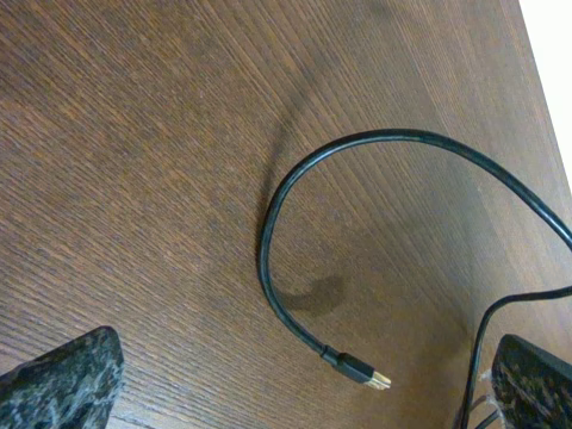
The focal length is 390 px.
How far is the surface at (x=105, y=106) located from the surface at (x=483, y=63)? Report lengths in centimetres.
Answer:
28.2cm
What's the depth to the surface at (x=457, y=273)? Report lengths in centimetres.
Answer:
31.3cm
What depth would a depth sensor at the camera report for the surface at (x=503, y=19)? Report lengths in centimetres.
Answer:
30.8cm
Is the surface at (x=283, y=20) less than 30cm away from where the picture was taken?
Answer:
yes
Need to know the nearer one: the surface at (x=197, y=395) or the surface at (x=105, y=106).
Answer:
the surface at (x=105, y=106)
what depth is the surface at (x=483, y=63) at
Report lengths in centimetres.
Answer:
29.8cm
camera to the surface at (x=47, y=36) distance pls
Report lengths in centimetres.
Answer:
14.0cm
